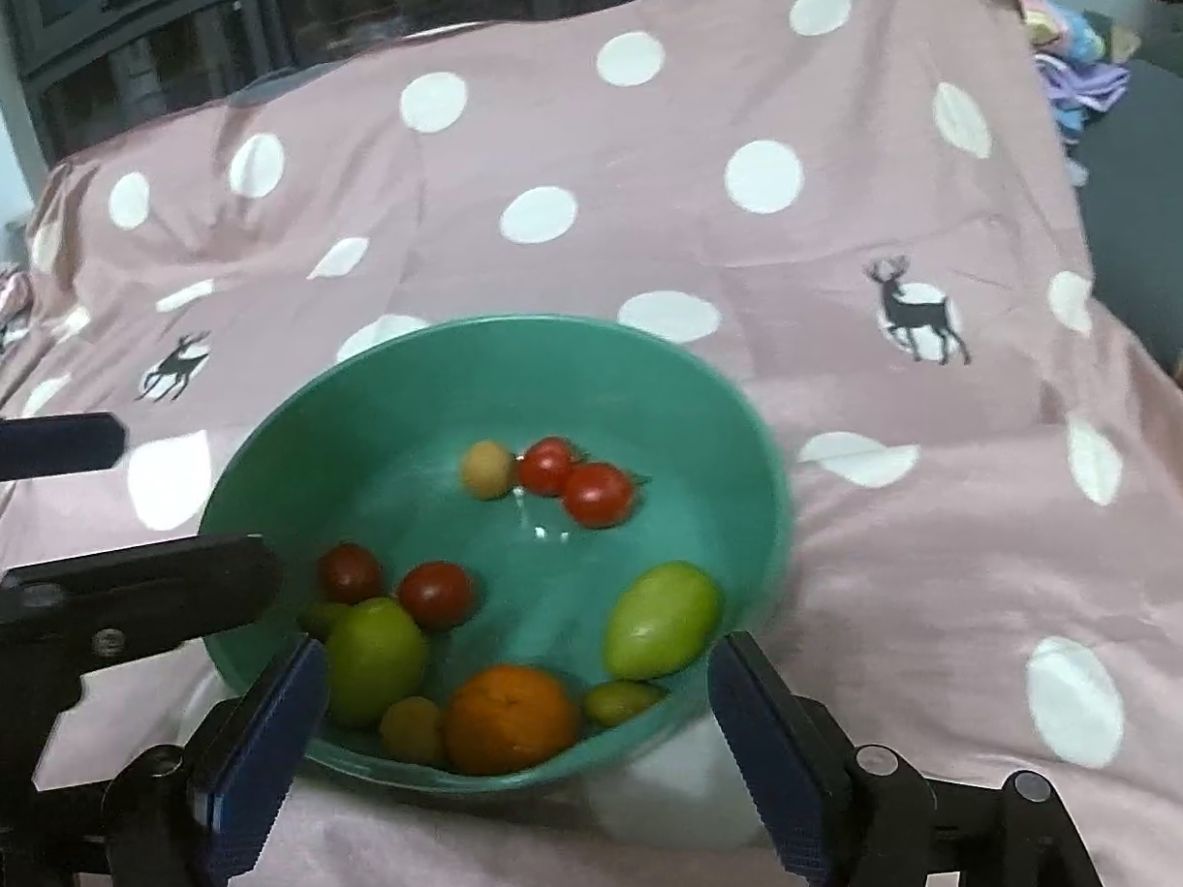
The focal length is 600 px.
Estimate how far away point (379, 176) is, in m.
0.540
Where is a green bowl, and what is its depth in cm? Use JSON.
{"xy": [367, 444], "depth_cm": 28.1}
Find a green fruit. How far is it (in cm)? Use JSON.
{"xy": [663, 624], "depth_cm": 19.9}
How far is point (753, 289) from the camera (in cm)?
41.2
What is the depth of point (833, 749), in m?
0.071
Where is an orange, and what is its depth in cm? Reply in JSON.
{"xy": [513, 716], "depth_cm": 17.7}
